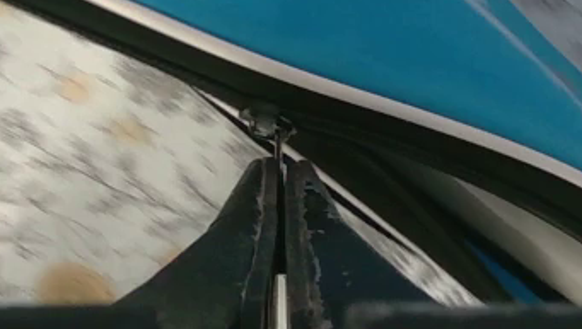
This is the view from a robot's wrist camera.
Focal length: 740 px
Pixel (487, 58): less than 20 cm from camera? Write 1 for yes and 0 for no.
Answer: 1
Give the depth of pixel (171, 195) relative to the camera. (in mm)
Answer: 316
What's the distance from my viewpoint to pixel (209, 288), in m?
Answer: 0.084
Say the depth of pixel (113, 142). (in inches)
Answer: 12.1
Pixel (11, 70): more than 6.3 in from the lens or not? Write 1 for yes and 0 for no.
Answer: 1
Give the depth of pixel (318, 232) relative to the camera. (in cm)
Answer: 10.3
